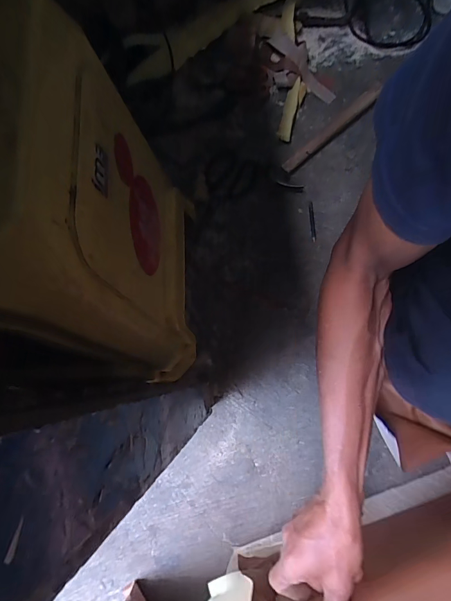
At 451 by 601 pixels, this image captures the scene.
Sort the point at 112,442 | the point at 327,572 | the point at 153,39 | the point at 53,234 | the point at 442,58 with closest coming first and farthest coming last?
the point at 112,442, the point at 442,58, the point at 53,234, the point at 327,572, the point at 153,39

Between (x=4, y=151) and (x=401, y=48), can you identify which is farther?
(x=401, y=48)

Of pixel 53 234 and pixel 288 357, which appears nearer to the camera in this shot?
pixel 53 234

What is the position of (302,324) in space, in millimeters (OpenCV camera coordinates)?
(143, 45, 671)

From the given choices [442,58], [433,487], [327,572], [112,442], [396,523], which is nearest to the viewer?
[112,442]

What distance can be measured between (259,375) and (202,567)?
0.327m

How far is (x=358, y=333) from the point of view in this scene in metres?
0.354

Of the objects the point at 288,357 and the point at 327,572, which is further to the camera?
the point at 288,357

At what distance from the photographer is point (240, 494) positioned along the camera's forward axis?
617 mm

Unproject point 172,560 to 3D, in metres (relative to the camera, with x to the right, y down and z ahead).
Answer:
(-0.088, 0.432, 0.597)

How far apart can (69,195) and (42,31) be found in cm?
11.3

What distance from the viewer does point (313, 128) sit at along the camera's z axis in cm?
73.6

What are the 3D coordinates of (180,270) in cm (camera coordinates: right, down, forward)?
(-7.1, -4.9, 57.4)

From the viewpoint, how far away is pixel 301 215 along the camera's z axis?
0.715m

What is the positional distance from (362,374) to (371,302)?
0.072 metres

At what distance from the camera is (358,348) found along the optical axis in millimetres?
355

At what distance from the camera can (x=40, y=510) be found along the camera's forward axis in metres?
0.110

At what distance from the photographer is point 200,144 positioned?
28.37 inches

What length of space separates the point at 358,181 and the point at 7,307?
676 millimetres

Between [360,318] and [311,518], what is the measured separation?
0.677 feet

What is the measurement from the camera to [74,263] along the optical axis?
27.0cm

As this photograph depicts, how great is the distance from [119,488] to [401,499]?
0.547 metres

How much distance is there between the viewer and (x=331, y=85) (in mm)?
751
